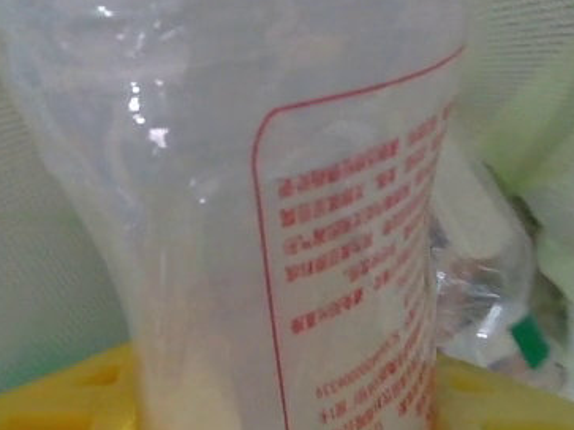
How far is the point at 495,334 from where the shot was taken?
10.21 inches

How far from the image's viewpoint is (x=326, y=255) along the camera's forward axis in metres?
0.065

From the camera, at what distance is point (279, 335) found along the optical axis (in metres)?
0.064

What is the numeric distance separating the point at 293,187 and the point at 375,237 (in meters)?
0.012

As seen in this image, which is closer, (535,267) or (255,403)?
(255,403)

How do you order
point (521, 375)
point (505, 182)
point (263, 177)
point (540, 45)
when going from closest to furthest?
point (263, 177) < point (540, 45) < point (521, 375) < point (505, 182)

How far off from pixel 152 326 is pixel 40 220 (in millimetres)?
189

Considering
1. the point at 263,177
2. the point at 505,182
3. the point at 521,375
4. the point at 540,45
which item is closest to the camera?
the point at 263,177

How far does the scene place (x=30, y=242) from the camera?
237mm

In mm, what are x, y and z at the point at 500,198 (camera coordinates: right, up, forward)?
(91, 7, 267)

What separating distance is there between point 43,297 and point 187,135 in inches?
8.05

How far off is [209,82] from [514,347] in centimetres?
23.0

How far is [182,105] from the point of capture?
0.065 meters

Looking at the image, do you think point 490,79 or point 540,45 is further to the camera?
point 490,79

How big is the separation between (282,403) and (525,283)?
0.223m

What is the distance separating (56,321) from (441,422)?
8.27 inches

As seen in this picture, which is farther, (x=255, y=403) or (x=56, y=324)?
(x=56, y=324)

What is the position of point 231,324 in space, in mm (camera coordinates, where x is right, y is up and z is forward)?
(-6, -11, 64)

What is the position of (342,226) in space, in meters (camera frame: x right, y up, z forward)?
(0.006, -0.001, 0.065)

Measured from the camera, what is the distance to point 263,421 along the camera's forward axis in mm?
65

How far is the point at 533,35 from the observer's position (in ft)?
0.615

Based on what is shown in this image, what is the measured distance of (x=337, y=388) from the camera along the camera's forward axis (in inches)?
2.62

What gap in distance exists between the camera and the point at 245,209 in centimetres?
6.2
